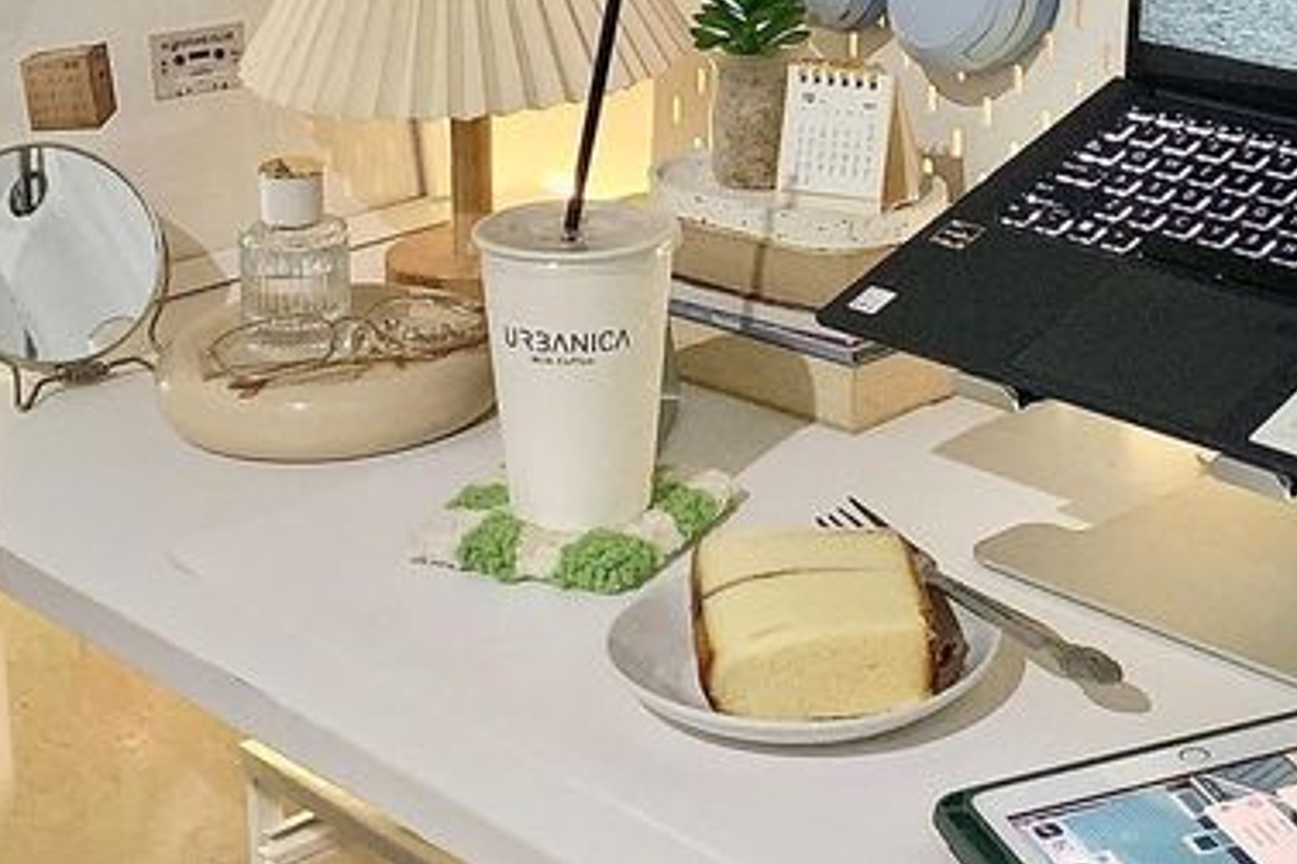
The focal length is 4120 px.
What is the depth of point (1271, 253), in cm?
183.0
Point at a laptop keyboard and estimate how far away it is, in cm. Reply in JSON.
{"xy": [1295, 225], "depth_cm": 184.3}
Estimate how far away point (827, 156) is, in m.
2.087
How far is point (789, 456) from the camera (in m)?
1.970
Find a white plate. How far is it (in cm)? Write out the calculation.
Pixel: (682, 700)
Endpoints: (610, 659), (961, 697)
Span in the image = √((961 − 610)² + (697 − 659)²) = 353 px
Actual span ≈ 14.9 cm
Depth = focal length × actual span ÷ span in the image = 4120 × 14.9 ÷ 353 = 173.9 cm
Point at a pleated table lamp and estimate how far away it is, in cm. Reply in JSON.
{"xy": [455, 1], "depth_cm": 206.0}
